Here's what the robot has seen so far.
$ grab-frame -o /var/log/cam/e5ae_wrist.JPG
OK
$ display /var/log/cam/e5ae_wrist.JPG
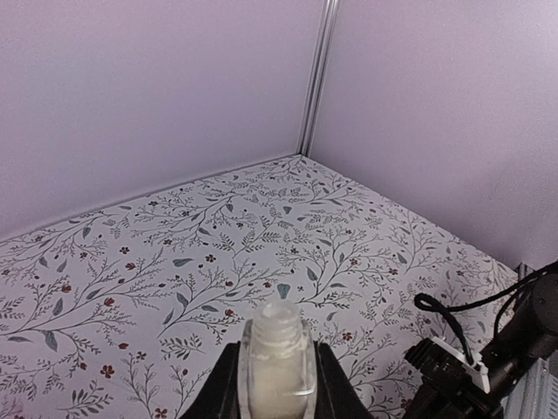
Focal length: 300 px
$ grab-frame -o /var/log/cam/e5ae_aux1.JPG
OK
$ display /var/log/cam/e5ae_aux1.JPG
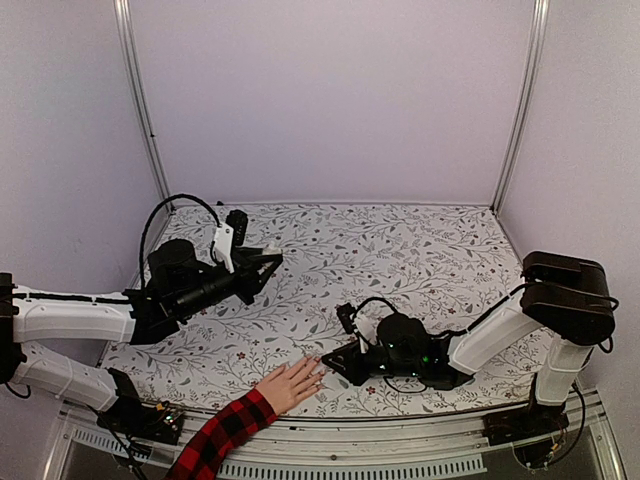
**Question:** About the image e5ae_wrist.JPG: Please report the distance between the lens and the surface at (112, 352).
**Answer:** approximately 28.3 centimetres

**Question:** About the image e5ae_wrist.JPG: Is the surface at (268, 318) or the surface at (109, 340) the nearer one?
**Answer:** the surface at (268, 318)

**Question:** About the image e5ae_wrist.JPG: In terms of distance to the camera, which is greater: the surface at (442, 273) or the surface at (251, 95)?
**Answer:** the surface at (251, 95)

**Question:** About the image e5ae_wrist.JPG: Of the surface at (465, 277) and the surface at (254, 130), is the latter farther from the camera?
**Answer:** yes

